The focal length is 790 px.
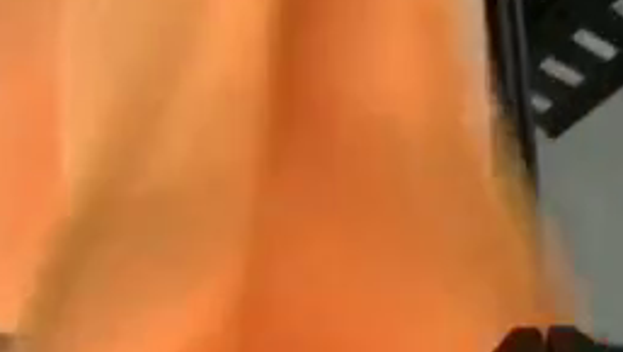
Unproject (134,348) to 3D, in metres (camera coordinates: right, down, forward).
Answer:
(-0.043, 0.043, 0.205)

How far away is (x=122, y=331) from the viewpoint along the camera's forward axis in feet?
0.673

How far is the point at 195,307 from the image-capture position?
20.4cm

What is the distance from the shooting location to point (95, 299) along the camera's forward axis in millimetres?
207

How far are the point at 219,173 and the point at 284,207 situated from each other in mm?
20

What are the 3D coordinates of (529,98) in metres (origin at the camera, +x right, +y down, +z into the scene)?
(0.130, -0.047, 0.457)

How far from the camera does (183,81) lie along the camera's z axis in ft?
0.676

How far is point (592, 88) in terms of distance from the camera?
0.691m

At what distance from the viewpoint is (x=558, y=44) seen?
2.154 ft

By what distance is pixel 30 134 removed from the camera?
0.268m

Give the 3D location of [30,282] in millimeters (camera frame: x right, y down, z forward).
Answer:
(-83, 33, 254)

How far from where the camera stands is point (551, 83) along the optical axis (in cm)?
69.3

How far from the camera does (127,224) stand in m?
0.207
